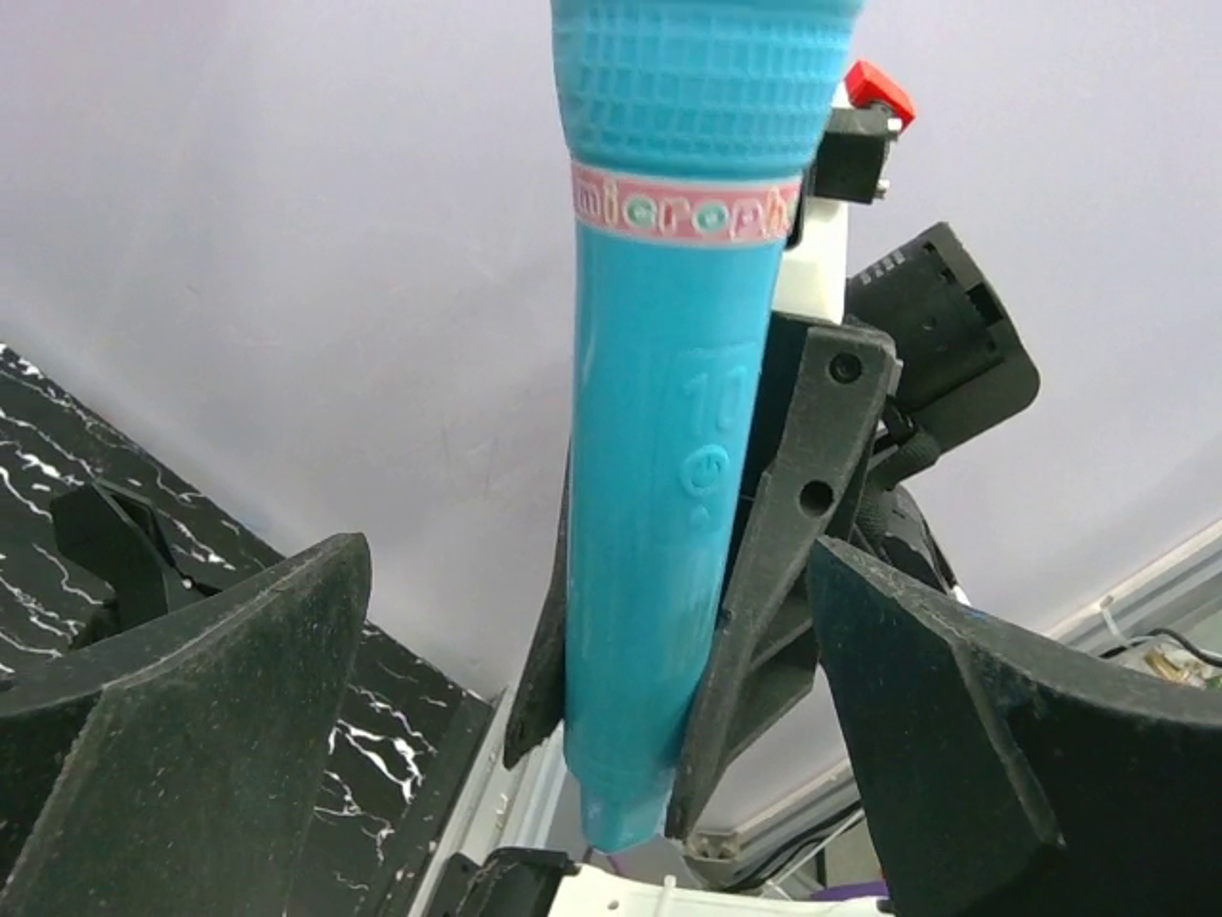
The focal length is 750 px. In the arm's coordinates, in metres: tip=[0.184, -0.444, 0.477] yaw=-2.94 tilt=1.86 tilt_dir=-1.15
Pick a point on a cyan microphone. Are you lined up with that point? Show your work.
Cyan microphone: at (678, 480)
Going straight down, the gripper lands at: (587, 556)
Offset right in the image ≈ -0.002 m
Offset up in the image ≈ -0.009 m (as if seen from straight overhead; perspective puts the point's pixel above the landing spot)
Image right, in the arm's axes = (cos(yaw), sin(yaw)) = (cos(-2.94), sin(-2.94)) = (-0.980, -0.200)
Image up, in the arm's axes = (-sin(yaw), cos(yaw)) = (0.200, -0.980)
Move = offset right × image right + offset up × image up = -0.002 × (-0.980, -0.200) + (-0.009) × (0.200, -0.980) = (0.000, 0.009) m
New position = tip + move = (0.184, -0.444) + (0.000, 0.009) = (0.184, -0.435) m
Length of the move = √(0.000² + 0.009²) = 0.009 m
Lined up (within 0.02 m)? 0.009 < 0.02, so yes
